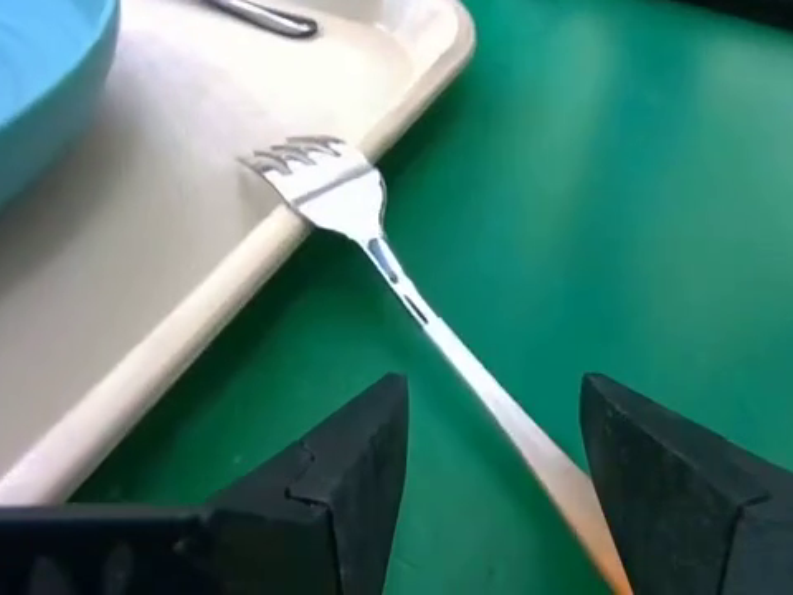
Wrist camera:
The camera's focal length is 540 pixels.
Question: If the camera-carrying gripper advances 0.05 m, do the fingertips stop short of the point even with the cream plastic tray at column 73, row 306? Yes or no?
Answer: no

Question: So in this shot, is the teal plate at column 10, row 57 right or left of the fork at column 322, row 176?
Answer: left

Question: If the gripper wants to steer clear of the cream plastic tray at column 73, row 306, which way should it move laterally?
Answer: right

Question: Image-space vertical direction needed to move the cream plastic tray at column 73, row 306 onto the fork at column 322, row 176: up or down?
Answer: up

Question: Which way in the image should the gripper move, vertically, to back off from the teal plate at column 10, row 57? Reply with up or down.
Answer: down

